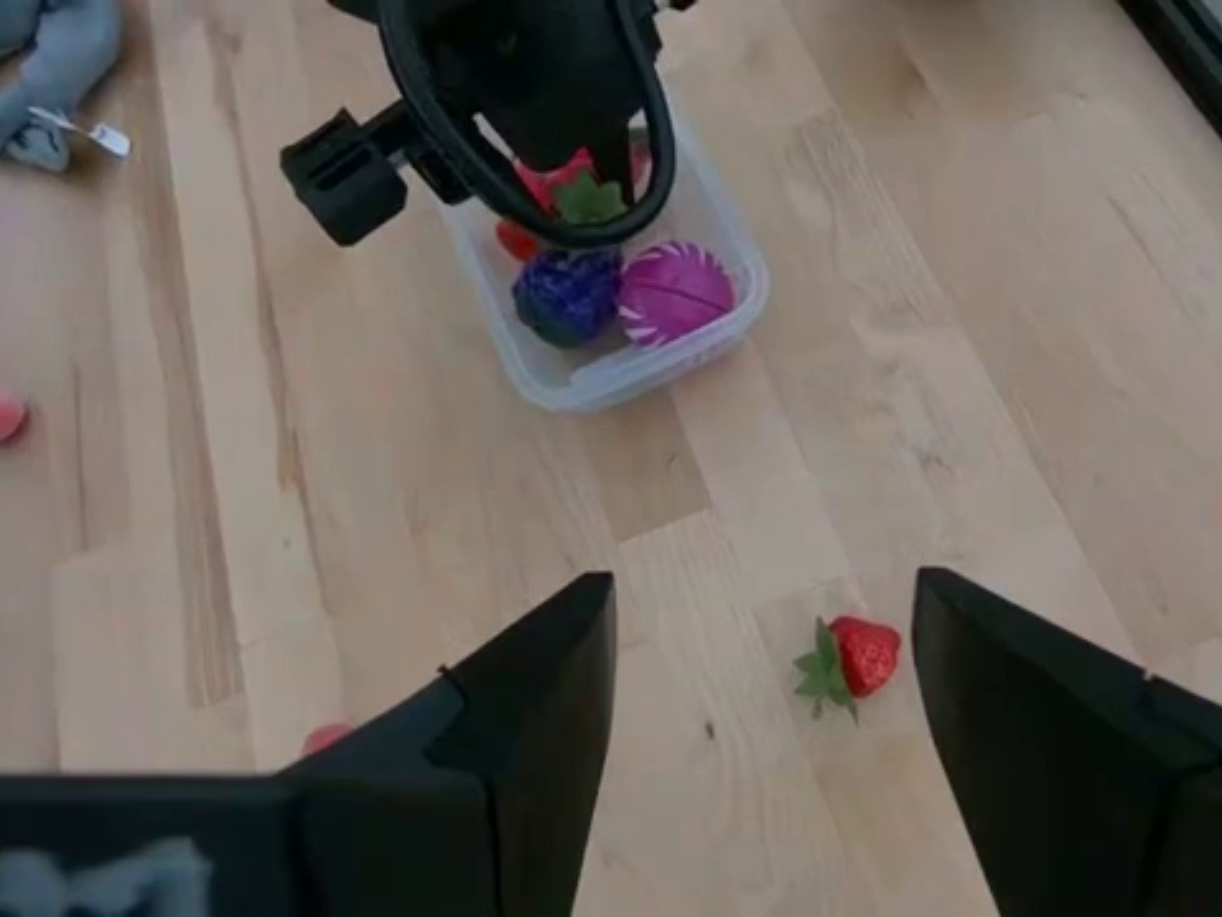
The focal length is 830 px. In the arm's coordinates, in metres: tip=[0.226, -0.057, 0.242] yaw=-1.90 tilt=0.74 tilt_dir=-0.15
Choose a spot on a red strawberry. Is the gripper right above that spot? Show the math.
Red strawberry: pixel (851, 663)
Going straight down, the gripper lands at: (806, 726)
Error right in the picture ≈ 0.019 m
Error up in the picture ≈ 0.022 m
Picture right, in the arm's axes = (cos(yaw), sin(yaw)) = (cos(-1.90), sin(-1.90)) = (-0.323, -0.946)
Picture up, in the arm's axes = (-sin(yaw), cos(yaw)) = (0.946, -0.323)
Move = error right × picture right + error up × picture up = 0.019 × (-0.323, -0.946) + 0.022 × (0.946, -0.323) = (0.015, -0.025) m
Goal = tip + move = (0.226, -0.057) + (0.015, -0.025) = (0.241, -0.082) m
Distance to move = √(0.015² + (-0.025)²) = 0.029 m
Lined up (within 0.02 m)? 0.029 ≥ 0.02, so no
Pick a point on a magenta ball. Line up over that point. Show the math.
Magenta ball: pixel (675, 294)
Going straight down, the gripper lands at: (806, 726)
Error right in the picture ≈ -0.048 m
Error up in the picture ≈ 0.180 m
Picture right, in the arm's axes = (cos(yaw), sin(yaw)) = (cos(-1.90), sin(-1.90)) = (-0.323, -0.946)
Picture up, in the arm's axes = (-sin(yaw), cos(yaw)) = (0.946, -0.323)
Move = error right × picture right + error up × picture up = -0.048 × (-0.323, -0.946) + 0.180 × (0.946, -0.323) = (0.186, -0.013) m
Goal = tip + move = (0.226, -0.057) + (0.186, -0.013) = (0.412, -0.070) m
Distance to move = √(0.186² + (-0.013)²) = 0.186 m
Lined up already (within 0.02 m)? 0.186 ≥ 0.02, so no
